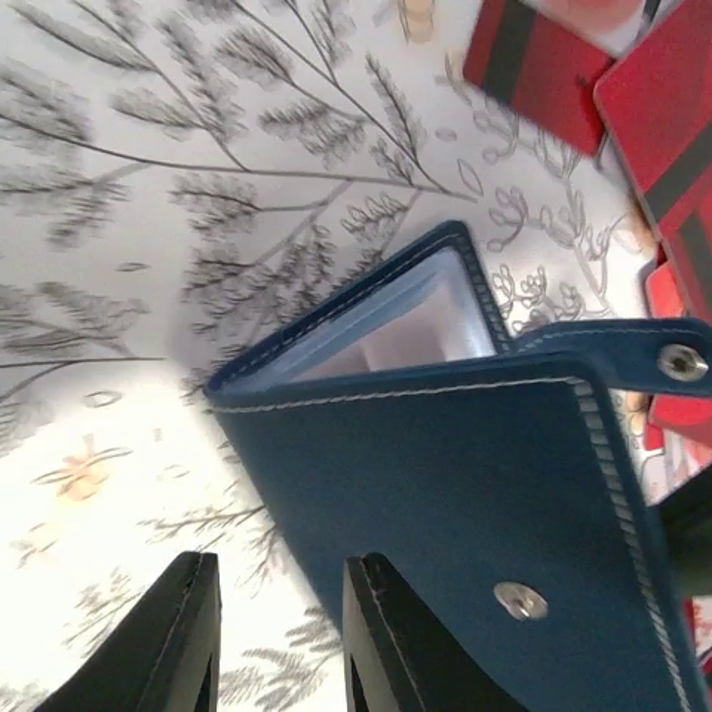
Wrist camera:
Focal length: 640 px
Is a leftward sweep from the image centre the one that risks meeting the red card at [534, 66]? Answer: No
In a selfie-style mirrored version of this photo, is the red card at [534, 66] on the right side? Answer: No
